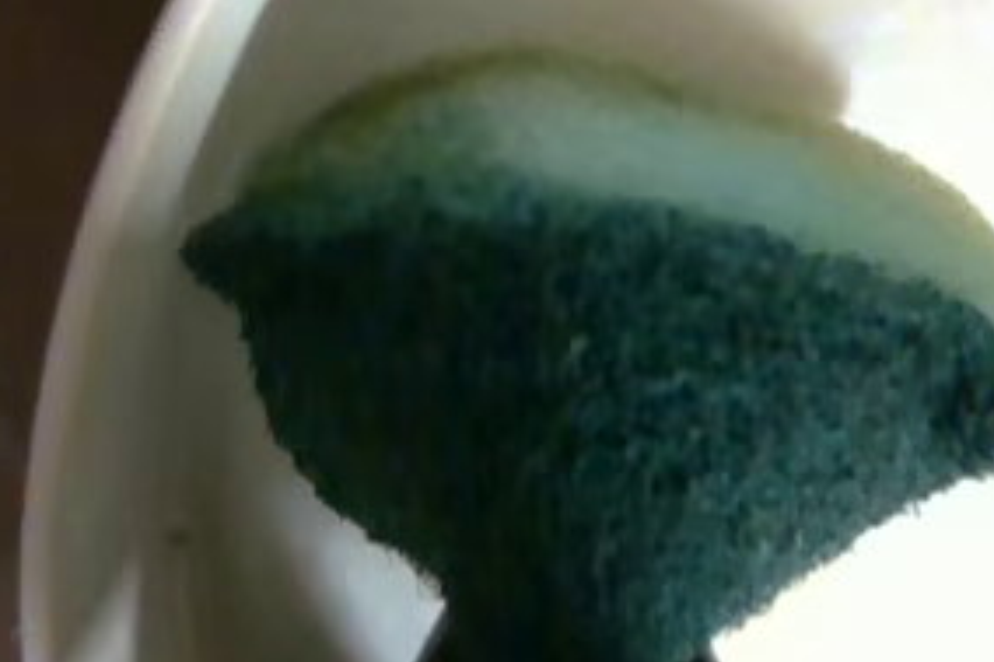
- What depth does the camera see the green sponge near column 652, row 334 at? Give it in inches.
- 2.7 inches
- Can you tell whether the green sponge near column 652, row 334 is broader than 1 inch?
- yes
